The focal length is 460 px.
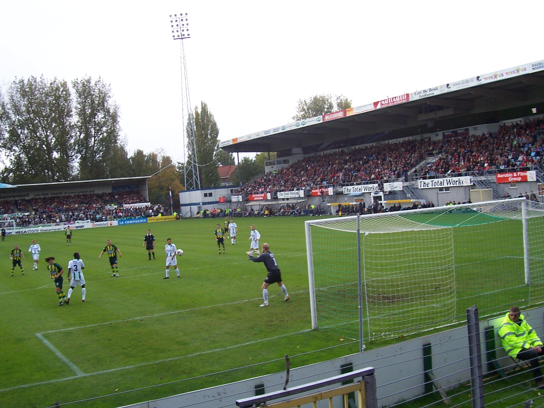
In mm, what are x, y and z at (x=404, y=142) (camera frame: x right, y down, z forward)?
(13973, -6546, 49017)

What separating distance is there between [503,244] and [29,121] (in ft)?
239

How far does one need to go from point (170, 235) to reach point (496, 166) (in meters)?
27.0

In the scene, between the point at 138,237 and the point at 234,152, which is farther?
the point at 234,152

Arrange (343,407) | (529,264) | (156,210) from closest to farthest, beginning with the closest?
(343,407) → (529,264) → (156,210)

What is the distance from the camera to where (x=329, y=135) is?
58.3 metres

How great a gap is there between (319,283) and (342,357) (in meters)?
9.12

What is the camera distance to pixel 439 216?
1366cm

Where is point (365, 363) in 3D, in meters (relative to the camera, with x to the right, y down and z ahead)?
(1.24, 2.11, 6.13)

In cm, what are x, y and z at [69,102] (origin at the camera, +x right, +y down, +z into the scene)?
(-3324, -1658, 7409)

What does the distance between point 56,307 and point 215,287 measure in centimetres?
522

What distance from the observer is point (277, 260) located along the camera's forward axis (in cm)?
2062

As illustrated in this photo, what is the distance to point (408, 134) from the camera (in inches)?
1980

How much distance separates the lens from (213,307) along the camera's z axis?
13.1 m

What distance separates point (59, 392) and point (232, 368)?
3.06m

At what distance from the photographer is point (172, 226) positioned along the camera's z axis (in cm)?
4994

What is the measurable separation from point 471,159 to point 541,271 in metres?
27.7

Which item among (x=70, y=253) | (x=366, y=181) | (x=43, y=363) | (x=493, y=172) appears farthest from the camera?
(x=366, y=181)

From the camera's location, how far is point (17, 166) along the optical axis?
72.8 metres

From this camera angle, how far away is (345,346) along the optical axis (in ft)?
30.3

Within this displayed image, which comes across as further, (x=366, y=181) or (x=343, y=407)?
(x=366, y=181)

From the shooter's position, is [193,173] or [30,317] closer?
[30,317]

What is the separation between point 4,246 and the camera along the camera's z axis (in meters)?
38.2
